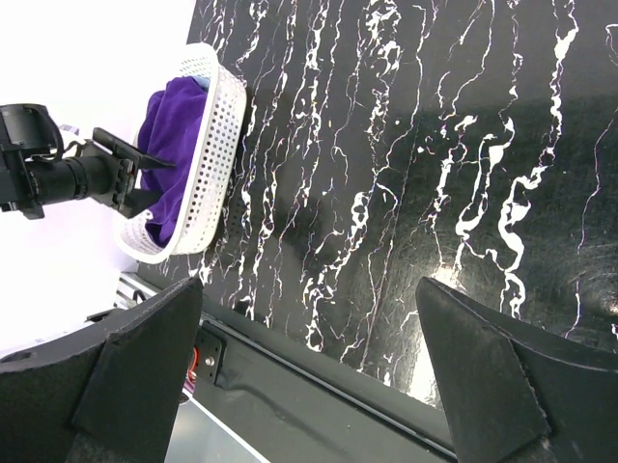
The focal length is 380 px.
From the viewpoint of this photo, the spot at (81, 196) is 494 mm away.
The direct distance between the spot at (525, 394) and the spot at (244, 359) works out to 512 mm.
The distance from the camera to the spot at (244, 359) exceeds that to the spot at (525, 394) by 470 mm.
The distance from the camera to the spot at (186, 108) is 624 mm.
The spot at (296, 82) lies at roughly 562 mm from the camera.
